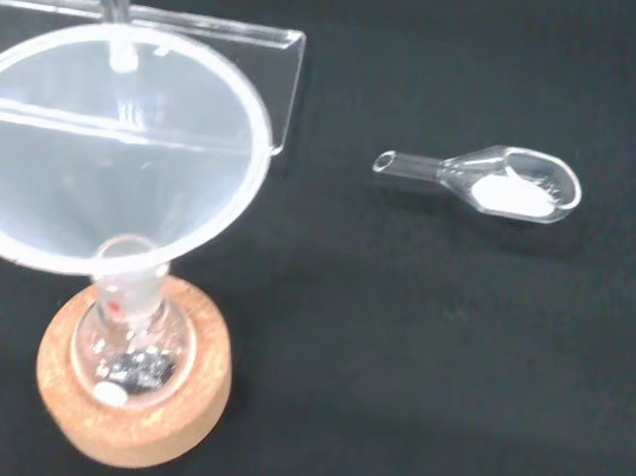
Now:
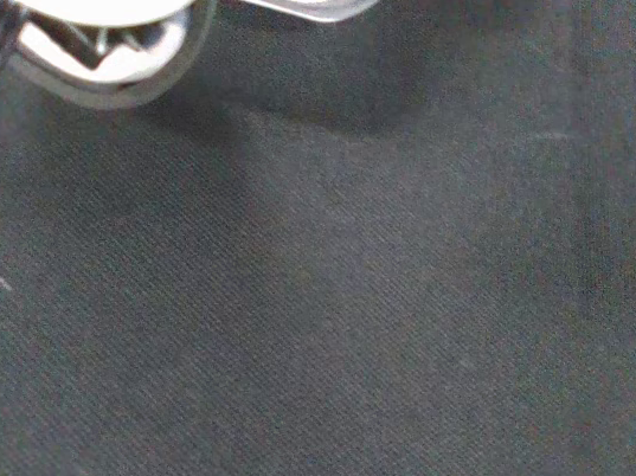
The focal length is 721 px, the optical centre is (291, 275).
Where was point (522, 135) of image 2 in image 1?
[634, 256]
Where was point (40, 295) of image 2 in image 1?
[477, 318]
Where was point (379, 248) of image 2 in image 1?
[586, 299]
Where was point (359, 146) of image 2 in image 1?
[572, 264]
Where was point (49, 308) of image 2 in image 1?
[480, 322]
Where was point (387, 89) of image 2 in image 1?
[579, 242]
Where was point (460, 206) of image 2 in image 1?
[614, 283]
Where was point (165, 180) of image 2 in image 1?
[506, 280]
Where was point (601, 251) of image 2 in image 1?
out of view
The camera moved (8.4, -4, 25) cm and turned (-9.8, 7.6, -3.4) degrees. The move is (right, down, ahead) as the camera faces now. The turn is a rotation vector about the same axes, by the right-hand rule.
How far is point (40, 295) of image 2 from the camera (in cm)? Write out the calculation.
In image 1: (477, 318)
Lens distortion: small
Corrected for the turn = (477, 318) rotated by (9.8, -7.6, 3.4) degrees = (379, 203)
Shift in x = 379 − 40 = 339 px
Pixels from centre = 379 − 291 = 88 px
Depth = (focal length × move right − pixels from centre × move ahead) ÷ shift = (721 × 8.4 − 88 × 25) ÷ 339 = (6056.4 − 2200) ÷ 339 = 3856.4 ÷ 339 = 11.4 cm
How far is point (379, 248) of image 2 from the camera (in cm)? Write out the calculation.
In image 1: (586, 299)
Lens distortion: small
Corrected for the turn = (586, 299) rotated by (9.8, -7.6, 3.4) degrees = (483, 191)
Shift in x = 483 − 379 = 104 px
Pixels from centre = 483 − 291 = 192 px
Depth = (focal length × move right − pixels from centre × move ahead) ÷ shift = (721 × 8.4 − 192 × 25) ÷ 104 = (6056.4 − 4800) ÷ 104 = 1256.4 ÷ 104 = 12.1 cm
